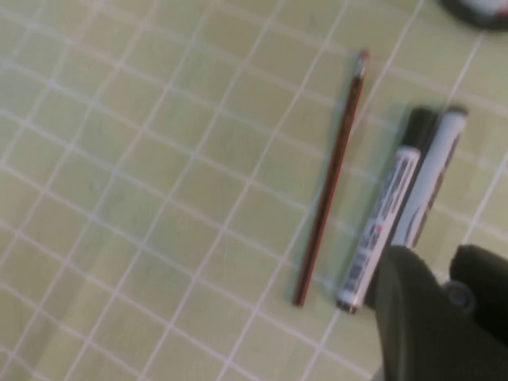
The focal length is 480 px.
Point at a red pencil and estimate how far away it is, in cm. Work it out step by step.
Pixel: (355, 87)
Opposite edges: (297, 304), (365, 51)
Span in the image = sqrt((365 - 297)**2 + (304 - 51)**2) = 262 px
Real span ~ 18.6 cm
Distance from the camera = focal length * real span / span in the image = 480 * 18.6 / 262 = 34.1 cm
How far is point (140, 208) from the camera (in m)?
0.358
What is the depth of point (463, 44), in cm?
33.6
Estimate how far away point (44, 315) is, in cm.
35.7
